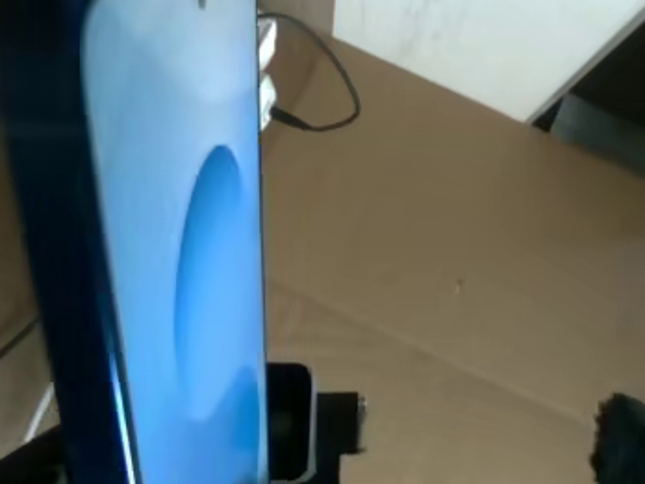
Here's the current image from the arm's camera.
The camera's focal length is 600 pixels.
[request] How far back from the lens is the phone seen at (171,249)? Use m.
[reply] 0.075 metres
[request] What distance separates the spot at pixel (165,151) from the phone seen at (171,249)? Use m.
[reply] 0.012 metres
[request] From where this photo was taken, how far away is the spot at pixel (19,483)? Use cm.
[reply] 7.0 centimetres
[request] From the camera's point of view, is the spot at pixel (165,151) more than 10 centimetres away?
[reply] no
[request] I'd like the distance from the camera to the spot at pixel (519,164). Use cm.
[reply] 95.5 centimetres
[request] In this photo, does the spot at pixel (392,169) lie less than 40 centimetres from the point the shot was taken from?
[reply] no
